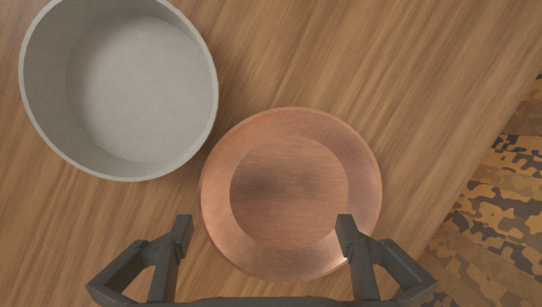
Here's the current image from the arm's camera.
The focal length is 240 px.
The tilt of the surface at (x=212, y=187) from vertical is 58°.
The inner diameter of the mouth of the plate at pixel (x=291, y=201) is 133 millimetres.
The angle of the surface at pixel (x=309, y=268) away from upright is 57°.
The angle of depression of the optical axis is 79°.
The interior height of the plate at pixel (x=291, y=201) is 12 millimetres.
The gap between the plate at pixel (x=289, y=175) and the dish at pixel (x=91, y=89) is 7 millimetres.
